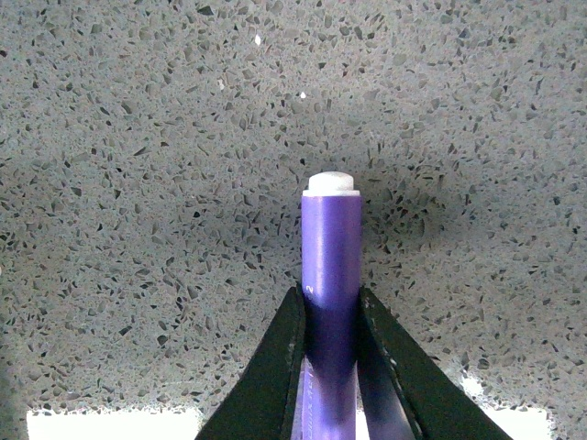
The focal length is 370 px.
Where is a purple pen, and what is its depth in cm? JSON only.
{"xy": [331, 201], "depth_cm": 8.8}
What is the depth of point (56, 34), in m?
0.100
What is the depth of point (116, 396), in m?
0.107
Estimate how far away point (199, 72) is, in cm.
10.1
